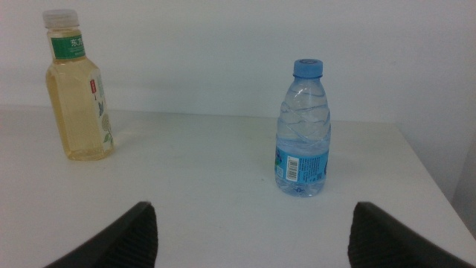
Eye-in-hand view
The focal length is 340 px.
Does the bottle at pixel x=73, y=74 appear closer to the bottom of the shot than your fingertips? No.
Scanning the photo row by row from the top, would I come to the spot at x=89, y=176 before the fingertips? Yes.
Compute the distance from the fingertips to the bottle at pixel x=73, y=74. Roughly 0.411 metres.
